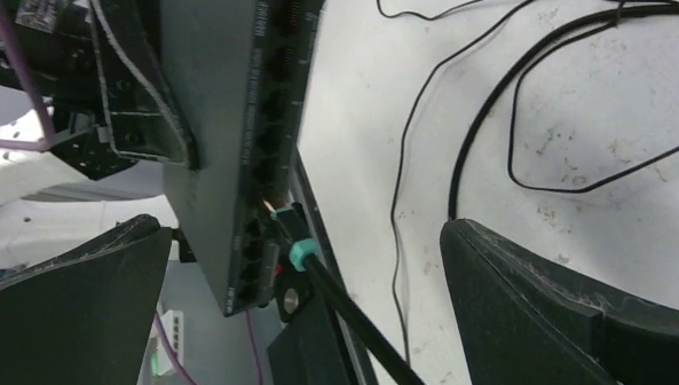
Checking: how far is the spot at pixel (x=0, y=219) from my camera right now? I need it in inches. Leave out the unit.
19.5

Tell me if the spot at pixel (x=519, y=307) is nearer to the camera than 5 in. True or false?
True.

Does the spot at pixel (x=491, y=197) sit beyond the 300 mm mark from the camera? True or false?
True.

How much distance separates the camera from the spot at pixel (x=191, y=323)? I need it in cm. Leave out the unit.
88.3

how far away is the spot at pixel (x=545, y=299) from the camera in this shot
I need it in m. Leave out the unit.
0.087

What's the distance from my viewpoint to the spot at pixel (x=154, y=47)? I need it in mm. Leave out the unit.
251

